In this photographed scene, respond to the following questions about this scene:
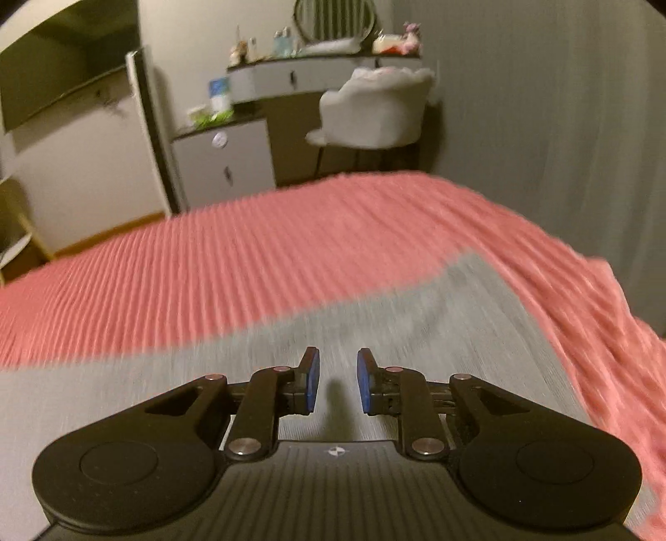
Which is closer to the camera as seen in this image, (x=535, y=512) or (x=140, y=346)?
(x=535, y=512)

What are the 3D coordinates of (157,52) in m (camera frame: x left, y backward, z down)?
(0.898, -1.004, -1.141)

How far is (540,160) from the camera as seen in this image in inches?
31.98

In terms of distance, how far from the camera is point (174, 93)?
1.173 m

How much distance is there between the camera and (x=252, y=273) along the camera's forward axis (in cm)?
27.7

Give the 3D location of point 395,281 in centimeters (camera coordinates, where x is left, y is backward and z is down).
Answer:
(-4.7, -25.8, -0.2)

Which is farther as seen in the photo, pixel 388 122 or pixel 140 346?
pixel 388 122

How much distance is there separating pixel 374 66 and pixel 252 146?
0.647 metres

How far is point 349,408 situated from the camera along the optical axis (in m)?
0.155

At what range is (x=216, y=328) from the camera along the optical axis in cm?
22.4

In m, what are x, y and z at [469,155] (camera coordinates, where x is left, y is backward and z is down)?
(-0.548, -1.144, -0.539)

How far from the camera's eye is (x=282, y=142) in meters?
1.262

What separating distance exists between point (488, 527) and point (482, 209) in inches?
14.87

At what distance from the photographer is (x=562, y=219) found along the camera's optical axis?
2.624 feet

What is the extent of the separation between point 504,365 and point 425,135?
1482mm

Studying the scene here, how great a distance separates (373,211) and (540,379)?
263 millimetres

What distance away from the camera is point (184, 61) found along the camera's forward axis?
109.2 cm

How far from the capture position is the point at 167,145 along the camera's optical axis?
47.62 inches

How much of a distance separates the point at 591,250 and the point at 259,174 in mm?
1290

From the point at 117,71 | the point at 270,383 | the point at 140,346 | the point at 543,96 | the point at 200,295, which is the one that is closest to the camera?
the point at 270,383

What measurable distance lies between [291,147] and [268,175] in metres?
0.177

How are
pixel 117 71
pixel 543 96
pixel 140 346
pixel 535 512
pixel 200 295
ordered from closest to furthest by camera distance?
1. pixel 535 512
2. pixel 140 346
3. pixel 200 295
4. pixel 543 96
5. pixel 117 71

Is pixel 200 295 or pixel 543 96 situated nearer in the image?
pixel 200 295
